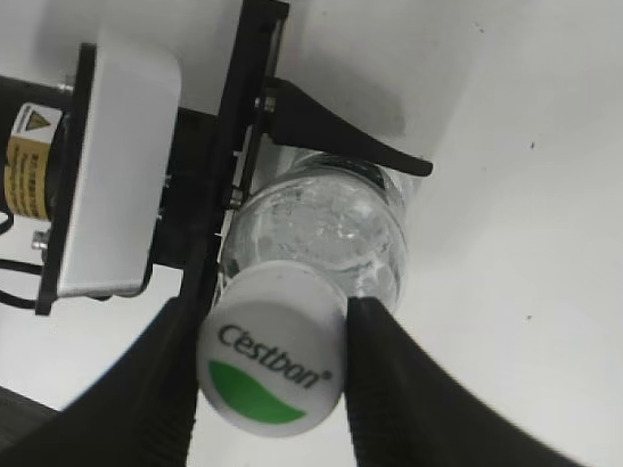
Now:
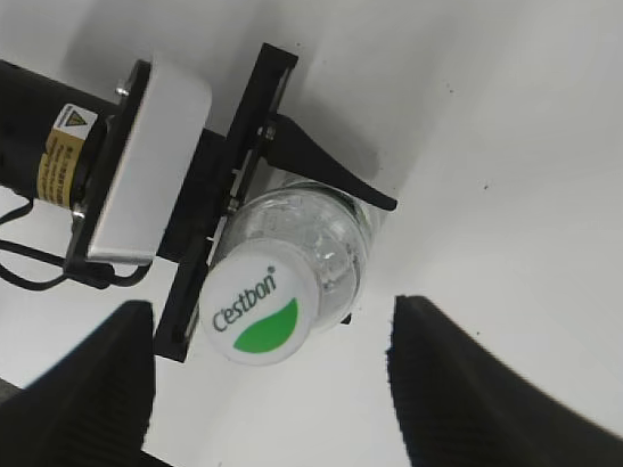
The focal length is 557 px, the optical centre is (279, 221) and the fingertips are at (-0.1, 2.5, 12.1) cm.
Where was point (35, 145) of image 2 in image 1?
out of view
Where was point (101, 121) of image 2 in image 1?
[62, 121]
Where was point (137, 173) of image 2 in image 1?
[100, 189]
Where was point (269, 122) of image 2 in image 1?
[266, 90]
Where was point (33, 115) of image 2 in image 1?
out of view
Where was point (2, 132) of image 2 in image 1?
out of view
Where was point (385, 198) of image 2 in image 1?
[418, 162]
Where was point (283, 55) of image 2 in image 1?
[270, 4]
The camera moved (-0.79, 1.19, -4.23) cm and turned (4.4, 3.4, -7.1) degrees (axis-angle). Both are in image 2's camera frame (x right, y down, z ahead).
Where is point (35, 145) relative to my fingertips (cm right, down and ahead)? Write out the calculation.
Same point in image 1: out of view, so can't triangulate
Estimated depth ≈ 24.6 cm
Right of the camera = (x − centre x) × depth / focal length = (35 − 279) × 24.6 / 557 = -10.8 cm
Down from the camera = (y − centre y) × depth / focal length = (145 − 221) × 24.6 / 557 = -3.4 cm
Offset = (right, down, depth) − fingertips = (-10.8, -3.4, 24.6) − (-0.1, 2.5, 12.1) = (-10.7, -5.9, 12.5) cm
Between the fingers? no
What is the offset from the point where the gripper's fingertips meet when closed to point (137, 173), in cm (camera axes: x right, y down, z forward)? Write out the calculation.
Same point in image 1: (100, 189)
Lens distortion: small
Without the rotation = (100, 189) rotated by (-4.4, -3.4, 7.1) degrees = (66, 207)
Shift in x = 66 − 137 = -71 px
Pixels from centre = 66 − 279 = -213 px
Depth = (focal length × move right − pixels from centre × move ahead) / shift = (557 × (-0.79) − (-213) × (-4.23)) / (-71) = (-440.03 − 900.99) / (-71) = -1341.02 / (-71) = 18.9 cm
Right of the camera = (x − centre x) × depth / focal length = (137 − 279) × 18.9 / 557 = -4.8 cm
Down from the camera = (y − centre y) × depth / focal length = (173 − 221) × 18.9 / 557 = -1.6 cm
Offset = (right, down, depth) − fingertips = (-4.8, -1.6, 18.9) − (-0.1, 2.5, 12.1) = (-4.7, -4.1, 6.8) cm
Between the fingers? no
